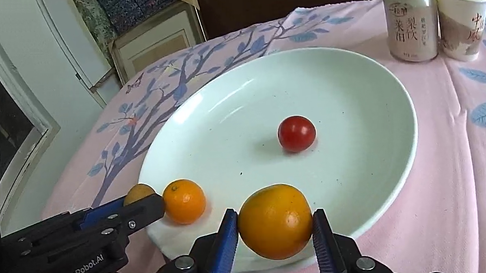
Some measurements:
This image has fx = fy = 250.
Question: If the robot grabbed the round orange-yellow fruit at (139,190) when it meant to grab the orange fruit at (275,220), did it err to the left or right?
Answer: Left.

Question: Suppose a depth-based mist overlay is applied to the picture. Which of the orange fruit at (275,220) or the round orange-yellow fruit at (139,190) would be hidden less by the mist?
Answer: The orange fruit.

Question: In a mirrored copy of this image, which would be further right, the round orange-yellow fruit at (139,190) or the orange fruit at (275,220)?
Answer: The round orange-yellow fruit.

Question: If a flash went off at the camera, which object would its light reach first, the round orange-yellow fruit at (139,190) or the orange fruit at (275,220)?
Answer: The orange fruit.

